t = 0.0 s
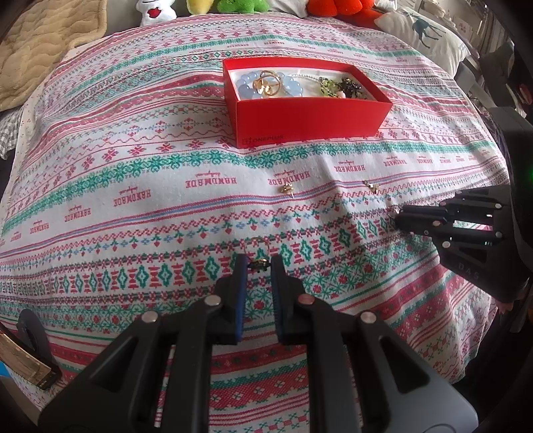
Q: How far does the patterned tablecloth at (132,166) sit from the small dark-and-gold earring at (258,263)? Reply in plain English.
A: Approximately 131 millimetres.
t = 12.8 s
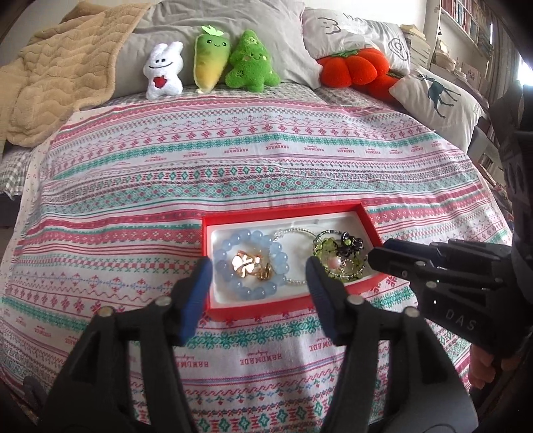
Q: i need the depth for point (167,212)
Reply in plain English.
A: Roughly 242 millimetres.
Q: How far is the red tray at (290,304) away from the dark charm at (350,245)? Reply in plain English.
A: About 84 millimetres apart.
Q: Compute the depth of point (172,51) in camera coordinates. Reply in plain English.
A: Looks like 419 millimetres.
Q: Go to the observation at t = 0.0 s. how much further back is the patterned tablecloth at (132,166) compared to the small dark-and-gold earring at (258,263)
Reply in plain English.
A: 22 millimetres behind.
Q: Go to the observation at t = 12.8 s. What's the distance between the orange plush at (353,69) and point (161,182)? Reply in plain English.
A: Estimated: 768 millimetres.
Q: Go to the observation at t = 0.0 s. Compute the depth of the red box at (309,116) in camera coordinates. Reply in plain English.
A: Estimated at 177 millimetres.
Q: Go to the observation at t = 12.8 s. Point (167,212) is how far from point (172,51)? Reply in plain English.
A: Approximately 509 millimetres.
